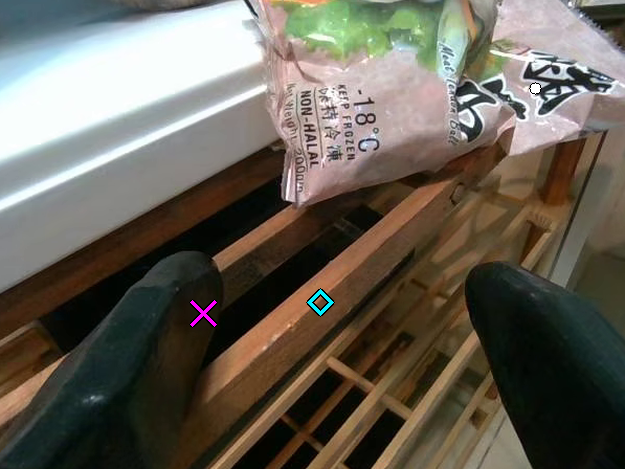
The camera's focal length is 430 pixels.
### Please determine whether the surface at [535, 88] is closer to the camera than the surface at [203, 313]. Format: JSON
{"value": false}

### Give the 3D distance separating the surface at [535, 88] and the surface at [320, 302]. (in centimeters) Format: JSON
{"value_cm": 10.8}

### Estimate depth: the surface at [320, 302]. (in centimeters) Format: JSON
{"value_cm": 11.0}

